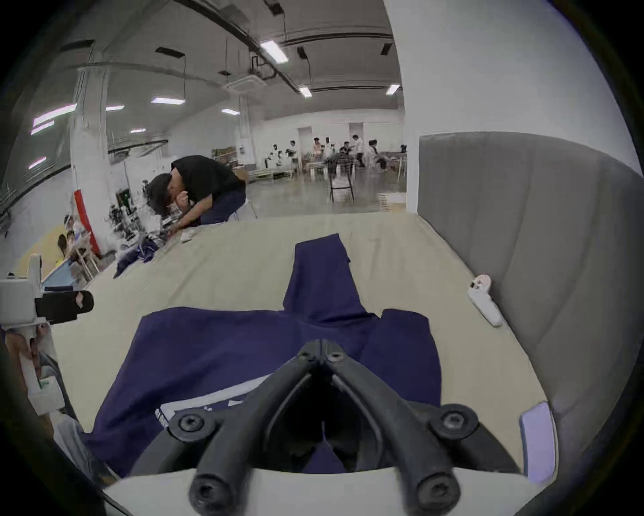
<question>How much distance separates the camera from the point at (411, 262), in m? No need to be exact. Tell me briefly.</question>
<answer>Along the camera's viewing axis, the point at (411, 262) is 0.51 metres out.</answer>
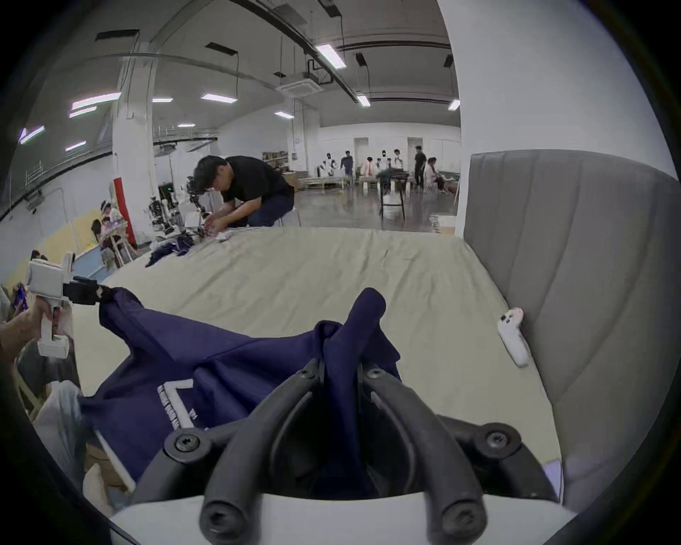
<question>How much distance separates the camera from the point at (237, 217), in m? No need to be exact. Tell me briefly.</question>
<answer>Along the camera's viewing axis, the point at (237, 217) is 1.20 metres out.</answer>
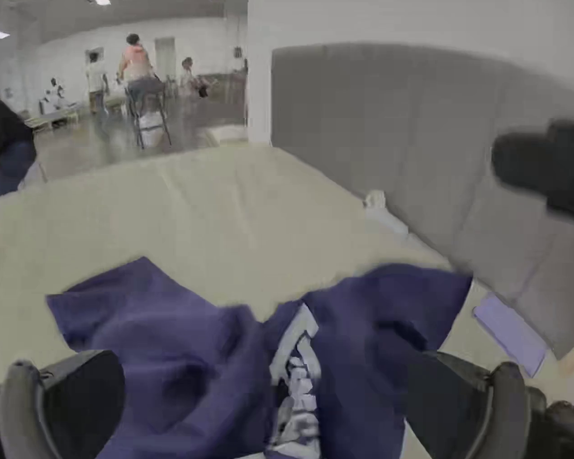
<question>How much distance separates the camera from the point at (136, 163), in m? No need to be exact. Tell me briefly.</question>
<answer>Along the camera's viewing axis, the point at (136, 163) is 0.77 metres out.</answer>
